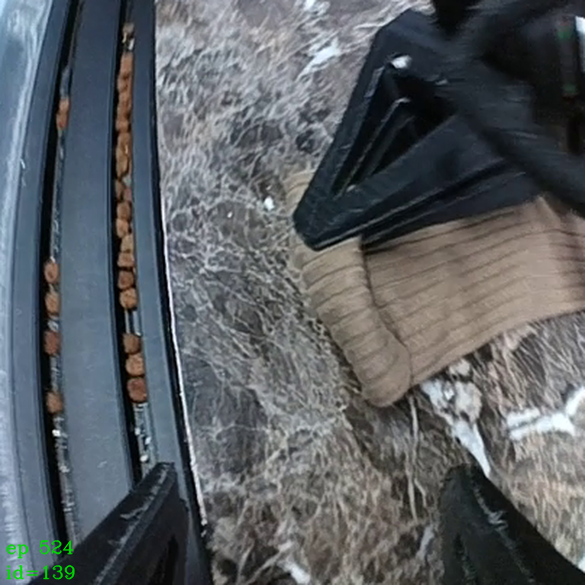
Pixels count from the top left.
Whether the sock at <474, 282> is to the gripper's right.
Yep.

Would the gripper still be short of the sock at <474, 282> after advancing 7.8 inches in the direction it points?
Nope.

